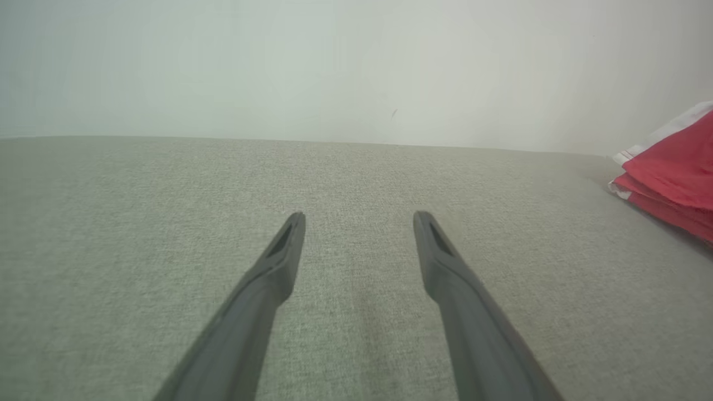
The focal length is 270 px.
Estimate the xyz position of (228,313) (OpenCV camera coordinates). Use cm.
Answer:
(-3.2, 2.5, 6.5)

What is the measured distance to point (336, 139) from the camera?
1.712 ft

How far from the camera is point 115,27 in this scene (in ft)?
1.170

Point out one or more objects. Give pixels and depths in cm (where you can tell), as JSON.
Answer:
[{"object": "pale wall", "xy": [334, 66], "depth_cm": 45.2}, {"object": "garment", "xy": [674, 172]}]

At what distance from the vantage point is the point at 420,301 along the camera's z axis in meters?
0.155

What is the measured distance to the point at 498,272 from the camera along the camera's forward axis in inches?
7.21

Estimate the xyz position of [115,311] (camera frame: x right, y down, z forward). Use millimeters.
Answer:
(-117, 47, 124)

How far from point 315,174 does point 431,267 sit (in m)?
0.192

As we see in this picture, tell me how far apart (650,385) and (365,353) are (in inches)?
6.24

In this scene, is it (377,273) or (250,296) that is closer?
(250,296)

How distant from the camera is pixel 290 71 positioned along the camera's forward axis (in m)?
0.442

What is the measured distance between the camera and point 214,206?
19.5 centimetres

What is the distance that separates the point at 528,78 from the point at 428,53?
0.232m

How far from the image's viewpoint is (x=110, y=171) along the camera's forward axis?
0.724 ft

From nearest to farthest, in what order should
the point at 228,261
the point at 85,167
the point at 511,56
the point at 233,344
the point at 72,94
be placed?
1. the point at 233,344
2. the point at 228,261
3. the point at 85,167
4. the point at 72,94
5. the point at 511,56

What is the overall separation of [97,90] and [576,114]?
93.4 cm

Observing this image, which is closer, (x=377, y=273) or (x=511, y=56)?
(x=377, y=273)

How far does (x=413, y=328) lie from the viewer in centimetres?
14.2
